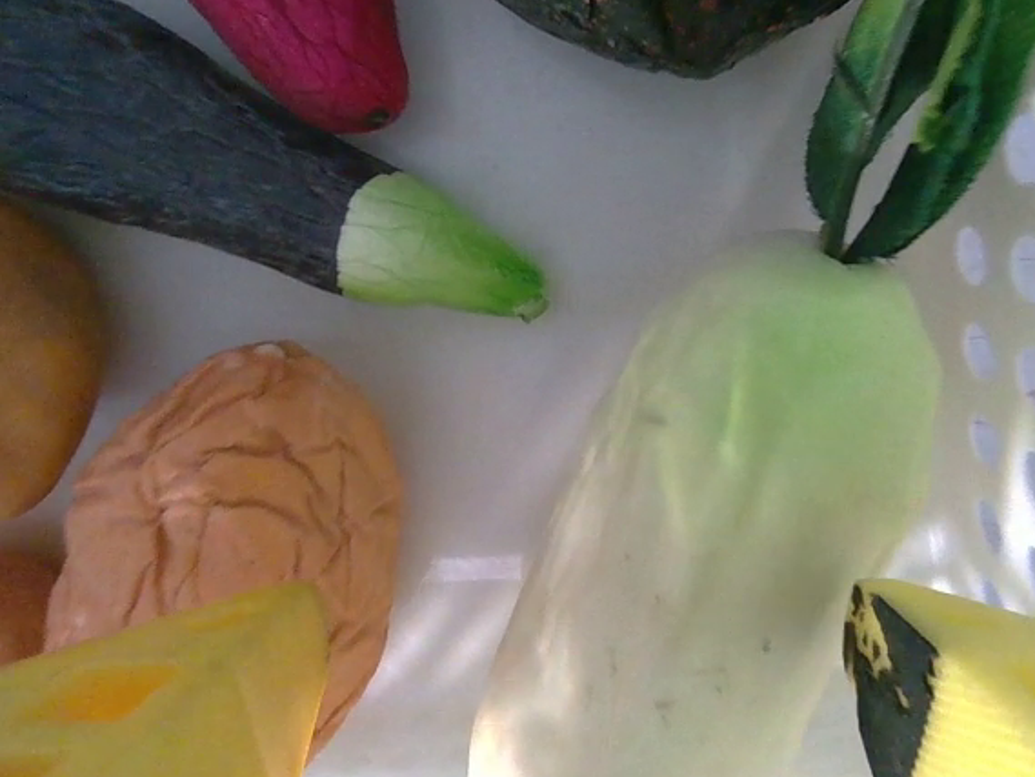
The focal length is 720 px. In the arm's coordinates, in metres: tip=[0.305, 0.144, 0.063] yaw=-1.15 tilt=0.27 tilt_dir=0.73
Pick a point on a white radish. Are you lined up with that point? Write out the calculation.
White radish: at (728, 510)
Going straight down, the gripper lands at: (586, 605)
Gap right in the picture ≈ 0.018 m
Gap up in the picture ≈ 0.016 m
Picture right, in the arm's axes = (cos(yaw), sin(yaw)) = (cos(-1.15), sin(-1.15)) = (0.408, -0.913)
Picture up, in the arm's axes = (-sin(yaw), cos(yaw)) = (0.913, 0.408)
Move = gap right · picture right + gap up · picture up = 0.018 · (0.408, -0.913) + 0.016 · (0.913, 0.408) = (0.022, -0.010) m
Target = tip + move = (0.305, 0.144) + (0.022, -0.010) = (0.327, 0.134) m
Length of the move = √(0.022² + (-0.010)²) = 0.024 m
Lined up (within 0.02 m)? 0.024 ≥ 0.02, so no
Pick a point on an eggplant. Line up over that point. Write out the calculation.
Eggplant: at (182, 146)
Going straight down, the gripper lands at: (586, 605)
Gap right in the picture ≈ -0.061 m
Gap up in the picture ≈ 0.062 m
Picture right, in the arm's axes = (cos(yaw), sin(yaw)) = (cos(-1.15), sin(-1.15)) = (0.408, -0.913)
Picture up, in the arm's axes = (-sin(yaw), cos(yaw)) = (0.913, 0.408)
Move = gap right · picture right + gap up · picture up = -0.061 · (0.408, -0.913) + 0.062 · (0.913, 0.408) = (0.032, 0.081) m
Target = tip + move = (0.305, 0.144) + (0.032, 0.081) = (0.337, 0.225) m
Length of the move = √(0.032² + 0.081²) = 0.087 m
Lined up before the move (within 0.02 m)? 0.087 ≥ 0.02, so no
